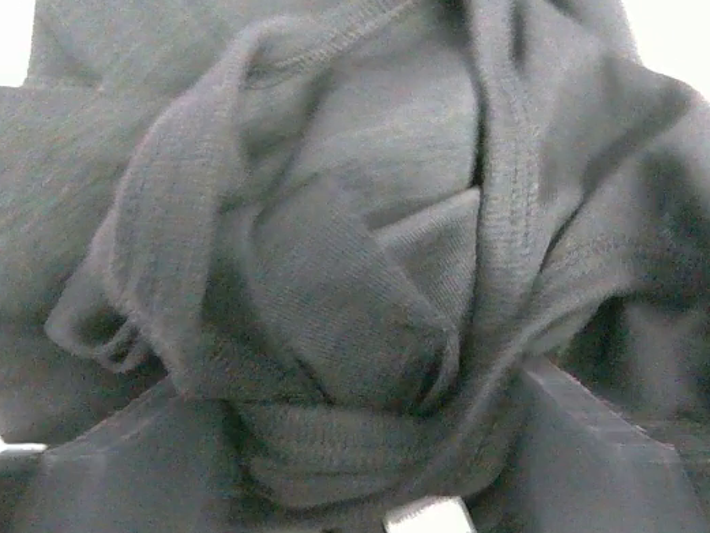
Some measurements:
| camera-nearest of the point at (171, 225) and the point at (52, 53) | the point at (171, 225) |
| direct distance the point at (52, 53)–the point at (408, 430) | 117mm |
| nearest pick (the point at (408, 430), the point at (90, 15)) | the point at (408, 430) |
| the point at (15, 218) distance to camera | 112mm |
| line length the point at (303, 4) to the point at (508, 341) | 89mm |
